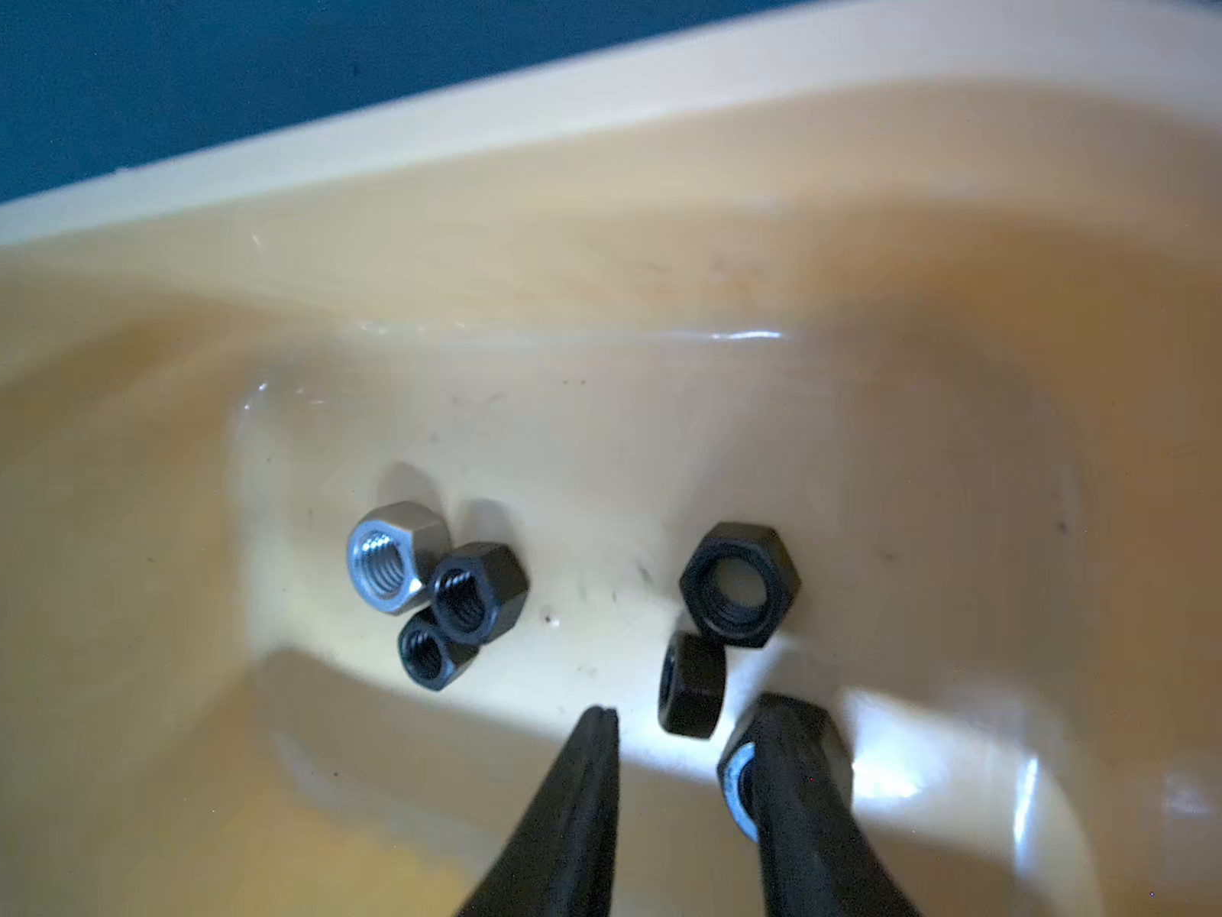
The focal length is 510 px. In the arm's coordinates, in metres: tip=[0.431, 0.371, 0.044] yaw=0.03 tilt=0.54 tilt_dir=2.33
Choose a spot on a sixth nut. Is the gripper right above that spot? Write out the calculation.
Sixth nut: pixel (737, 782)
Where the gripper would land: (690, 719)
Gap right in the image ≈ 0.010 m
Gap up in the image ≈ -0.009 m
Image right, in the arm's axes = (cos(yaw), sin(yaw)) = (cos(0.03), sin(0.03)) = (1.000, 0.030)
Image up, in the arm's axes = (-sin(yaw), cos(yaw)) = (-0.030, 1.000)
Move = gap right × image right + gap up × image up = 0.010 × (1.000, 0.030) + (-0.009) × (-0.030, 1.000) = (0.010, -0.009) m
New position = tip + move = (0.431, 0.371) + (0.010, -0.009) = (0.441, 0.362) m
Length of the move = √(0.010² + (-0.009)²) = 0.013 m
Lined up (within 0.02 m)? 0.013 < 0.02, so yes
